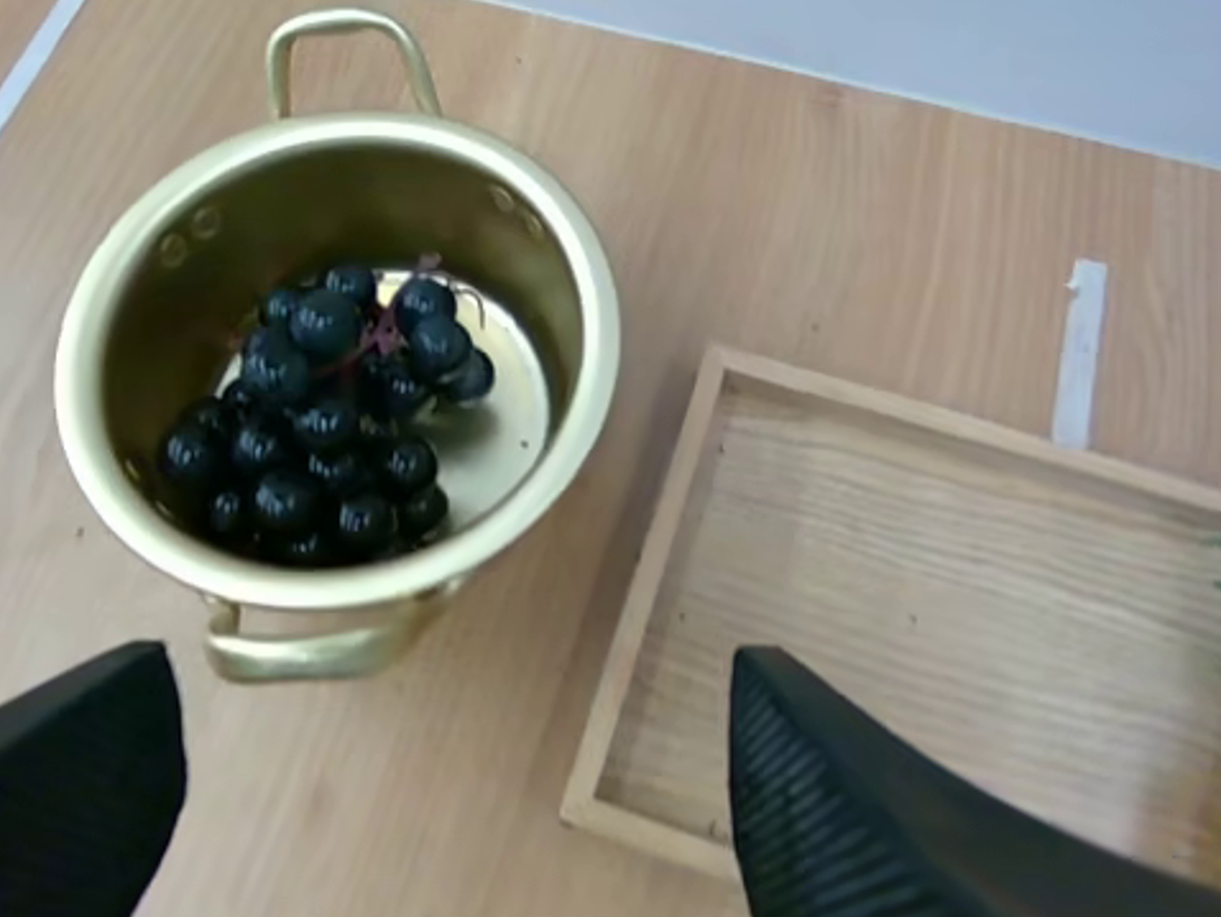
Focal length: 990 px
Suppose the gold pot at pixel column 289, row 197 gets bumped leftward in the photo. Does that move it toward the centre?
no
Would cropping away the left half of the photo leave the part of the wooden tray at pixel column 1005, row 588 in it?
yes
